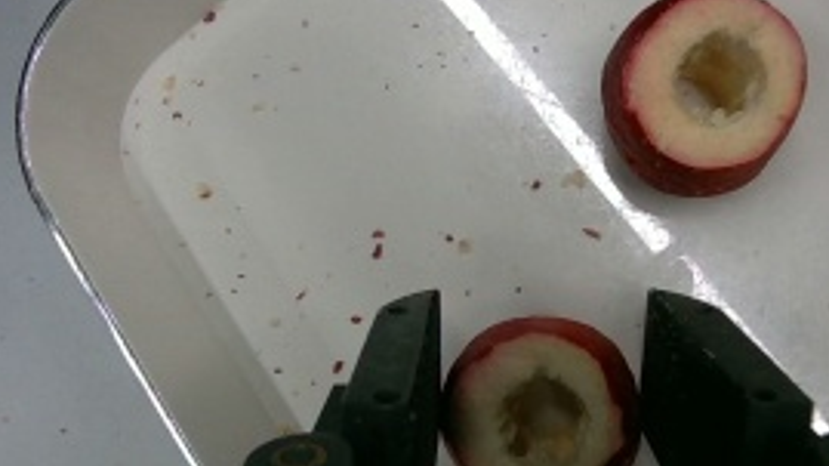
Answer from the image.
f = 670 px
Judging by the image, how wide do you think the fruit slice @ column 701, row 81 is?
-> 2.8 cm
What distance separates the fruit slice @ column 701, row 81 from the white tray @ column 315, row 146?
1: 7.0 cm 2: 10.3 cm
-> 1
